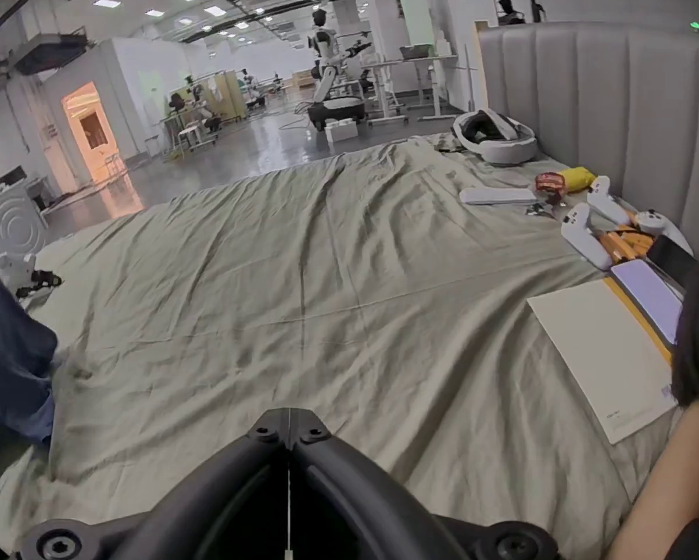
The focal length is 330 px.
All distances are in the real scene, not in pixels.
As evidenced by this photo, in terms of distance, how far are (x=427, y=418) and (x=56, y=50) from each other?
25.592 feet

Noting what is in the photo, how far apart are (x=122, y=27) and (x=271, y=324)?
8232 mm

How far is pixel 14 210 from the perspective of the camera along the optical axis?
65.05 inches

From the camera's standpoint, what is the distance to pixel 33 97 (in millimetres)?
3994

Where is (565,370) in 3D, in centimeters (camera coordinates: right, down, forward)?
(23.5, 9.4, 30.3)

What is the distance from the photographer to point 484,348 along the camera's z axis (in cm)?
34.9

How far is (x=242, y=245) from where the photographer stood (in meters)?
0.632

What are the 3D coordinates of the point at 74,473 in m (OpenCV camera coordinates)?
(-0.304, 0.231, 0.245)

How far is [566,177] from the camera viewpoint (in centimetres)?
59.3

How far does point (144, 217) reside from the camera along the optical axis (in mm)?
952

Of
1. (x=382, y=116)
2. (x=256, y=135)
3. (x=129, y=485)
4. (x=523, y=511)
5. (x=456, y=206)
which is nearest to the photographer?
(x=523, y=511)

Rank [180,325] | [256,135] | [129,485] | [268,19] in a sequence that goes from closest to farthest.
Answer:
[129,485] → [180,325] → [256,135] → [268,19]

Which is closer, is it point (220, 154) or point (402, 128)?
point (402, 128)

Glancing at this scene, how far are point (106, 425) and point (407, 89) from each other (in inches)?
224.49

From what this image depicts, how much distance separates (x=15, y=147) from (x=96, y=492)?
8.228 metres

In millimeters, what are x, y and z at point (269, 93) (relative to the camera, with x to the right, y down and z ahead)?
(-1506, -3856, 5974)

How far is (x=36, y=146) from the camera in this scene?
4.381m

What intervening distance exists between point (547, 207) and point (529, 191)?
69 millimetres

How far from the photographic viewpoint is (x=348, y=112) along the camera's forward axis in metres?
3.606

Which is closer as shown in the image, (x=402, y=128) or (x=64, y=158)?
(x=402, y=128)

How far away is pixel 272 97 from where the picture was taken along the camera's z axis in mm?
5987

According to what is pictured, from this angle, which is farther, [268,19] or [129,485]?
[268,19]

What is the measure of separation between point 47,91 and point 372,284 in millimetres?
8649
